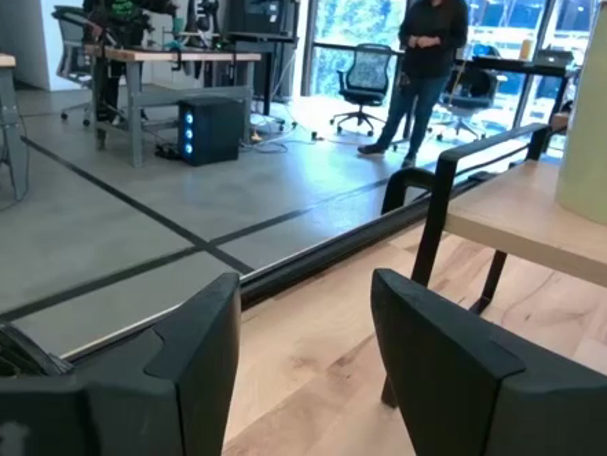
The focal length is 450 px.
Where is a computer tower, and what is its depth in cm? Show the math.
Location: (211, 116)
Opposite edges: (179, 132), (242, 132)
Span in the image = 242 − 179 = 63 px
Actual span ≈ 50.0 cm
Distance = focal length × actual span / span in the image = 450 × 50.0 / 63 = 357.1 cm
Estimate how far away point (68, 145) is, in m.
3.792
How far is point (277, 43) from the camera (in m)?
3.928
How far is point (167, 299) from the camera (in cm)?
184.1
